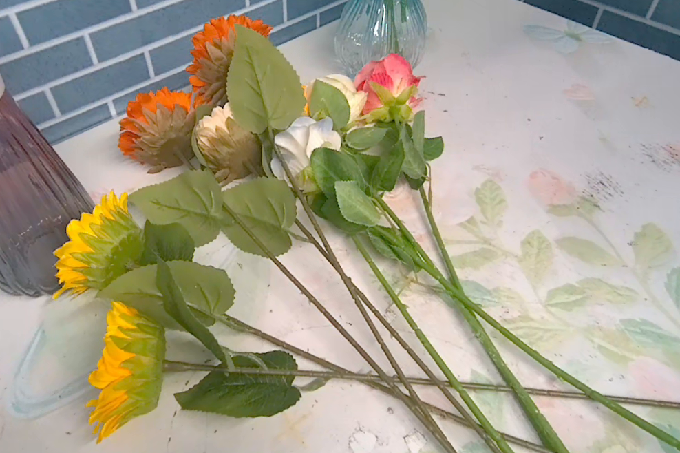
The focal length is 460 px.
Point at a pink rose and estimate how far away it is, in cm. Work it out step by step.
Location: (389, 76)
Edge pixels: (356, 87), (419, 78)
Size in pixels = sqrt((419 - 356)**2 + (87 - 78)**2) = 64 px
Real size ~ 6.7 cm
Distance from the camera = focal length * real size / size in pixels = 460 * 6.7 / 64 = 48.2 cm
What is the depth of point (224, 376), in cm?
32.5
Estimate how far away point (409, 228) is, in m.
0.42
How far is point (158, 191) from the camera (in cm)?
40.4
